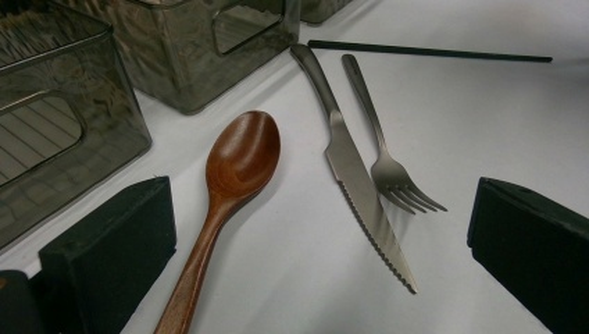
Q1. Along the viewing direction, how far away is the knife at pixel 354,173 (mm)?
A1. 189

Q2. Along the viewing direction, how far away is the wooden spoon at pixel 239,160 (mm)?
A2. 175

Q3. Along the viewing direction, how far away is the fork at pixel 389,167 (mm)?
A3. 194

